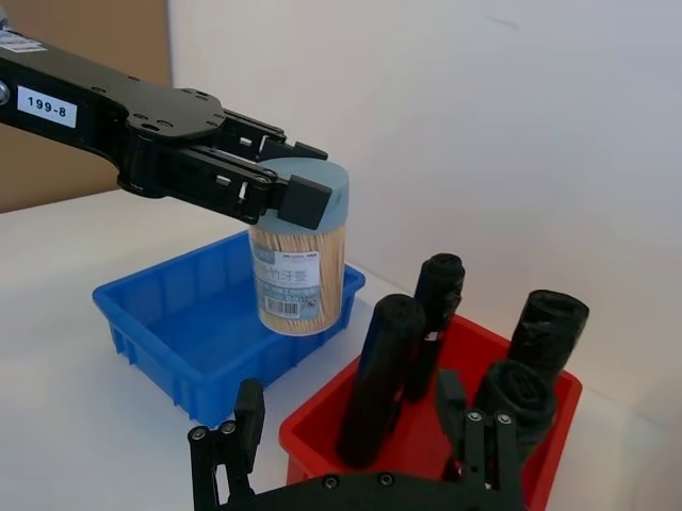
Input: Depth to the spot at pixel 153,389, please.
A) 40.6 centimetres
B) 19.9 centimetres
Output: A)
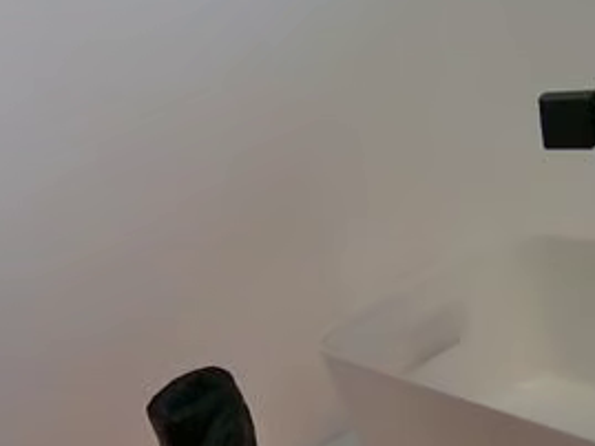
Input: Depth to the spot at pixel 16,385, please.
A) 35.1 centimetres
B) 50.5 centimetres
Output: B)
